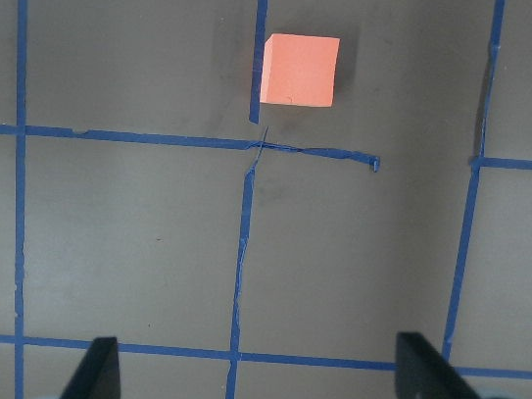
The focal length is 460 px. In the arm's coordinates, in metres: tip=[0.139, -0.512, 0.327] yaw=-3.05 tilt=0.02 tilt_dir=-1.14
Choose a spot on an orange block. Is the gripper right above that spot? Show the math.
Orange block: pixel (300, 62)
Spot straight below the gripper: (236, 209)
Error right in the picture ≈ 0.059 m
Error up in the picture ≈ 0.142 m
Picture right, in the arm's axes = (cos(yaw), sin(yaw)) = (cos(-3.05), sin(-3.05)) = (-0.996, -0.091)
Picture up, in the arm's axes = (-sin(yaw), cos(yaw)) = (0.091, -0.996)
Move = error right × picture right + error up × picture up = 0.059 × (-0.996, -0.091) + 0.142 × (0.091, -0.996) = (-0.046, -0.147) m
Target = tip + move = (0.139, -0.512) + (-0.046, -0.147) = (0.093, -0.659) m
Length of the move = √((-0.046)² + (-0.147)²) = 0.154 m
Lined up (within 0.02 m)? 0.154 ≥ 0.02, so no
